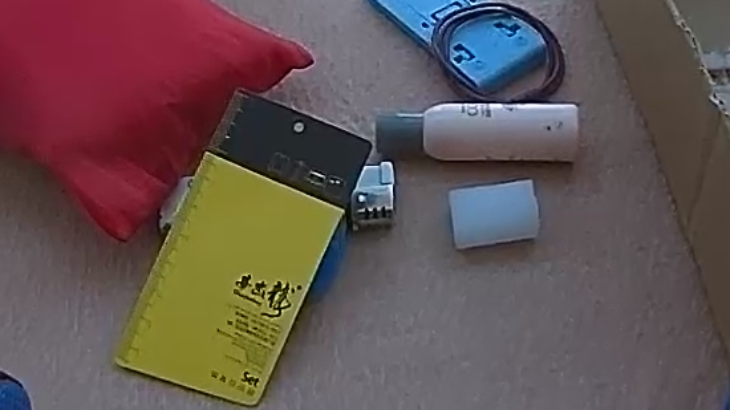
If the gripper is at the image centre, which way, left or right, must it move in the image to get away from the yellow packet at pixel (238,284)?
right
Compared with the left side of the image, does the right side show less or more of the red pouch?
less
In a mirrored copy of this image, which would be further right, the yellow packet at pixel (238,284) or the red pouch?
the red pouch
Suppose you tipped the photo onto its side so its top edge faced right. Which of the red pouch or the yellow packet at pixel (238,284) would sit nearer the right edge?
the red pouch
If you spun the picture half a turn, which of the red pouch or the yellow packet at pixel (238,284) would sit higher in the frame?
the yellow packet
